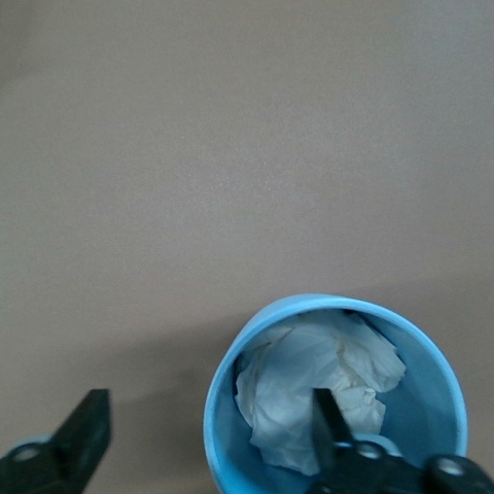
Someone who gets it wrong says the blue cup at (425, 422) is on which side of the gripper in the camera view, left or right?
left
Are both of these false from the camera's view: 'the blue cup at (425, 422) is left of the gripper' and 'the gripper is right of the blue cup at (425, 422)'?
yes
